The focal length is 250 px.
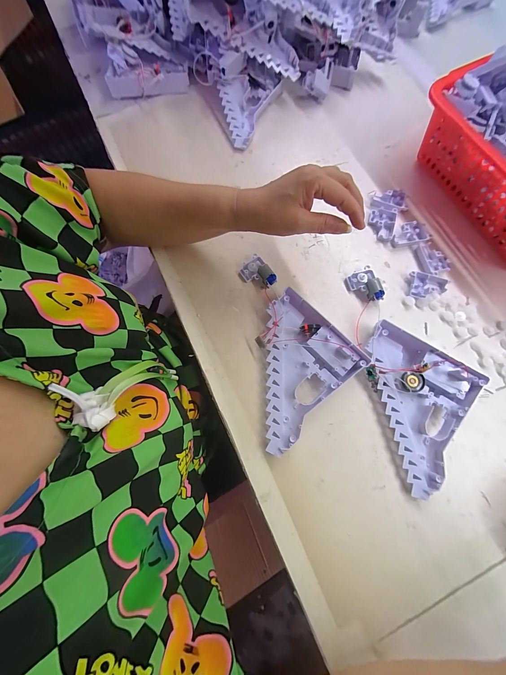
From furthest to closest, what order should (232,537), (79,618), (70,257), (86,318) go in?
(232,537), (70,257), (86,318), (79,618)

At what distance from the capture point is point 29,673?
0.124 metres

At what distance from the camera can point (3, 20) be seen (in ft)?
2.484

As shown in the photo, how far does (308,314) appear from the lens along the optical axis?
12.63 inches

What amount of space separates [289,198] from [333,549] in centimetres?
37.3

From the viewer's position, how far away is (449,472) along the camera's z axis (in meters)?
0.291

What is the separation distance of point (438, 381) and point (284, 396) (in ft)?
0.611

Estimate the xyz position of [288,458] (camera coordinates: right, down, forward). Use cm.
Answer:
(4.2, 14.4, 29.5)

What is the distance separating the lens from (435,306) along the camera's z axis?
1.119 feet

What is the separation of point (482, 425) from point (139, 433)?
15.55 inches

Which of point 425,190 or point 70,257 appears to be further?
point 425,190

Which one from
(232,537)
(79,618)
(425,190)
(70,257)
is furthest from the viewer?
(232,537)

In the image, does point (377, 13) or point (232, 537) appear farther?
point (232, 537)

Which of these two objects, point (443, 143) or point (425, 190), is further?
point (425, 190)

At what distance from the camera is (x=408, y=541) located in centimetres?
27.3

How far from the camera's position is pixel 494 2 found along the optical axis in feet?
1.623

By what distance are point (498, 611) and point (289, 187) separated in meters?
0.474

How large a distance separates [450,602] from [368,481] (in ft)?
0.430

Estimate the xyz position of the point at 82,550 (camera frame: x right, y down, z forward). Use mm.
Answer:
(-115, 143, 168)

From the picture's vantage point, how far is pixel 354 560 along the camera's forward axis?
27.2cm

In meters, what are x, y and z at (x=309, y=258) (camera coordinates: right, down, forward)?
(0.082, -0.114, 0.361)

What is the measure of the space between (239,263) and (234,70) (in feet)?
1.040

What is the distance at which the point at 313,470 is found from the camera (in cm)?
29.2
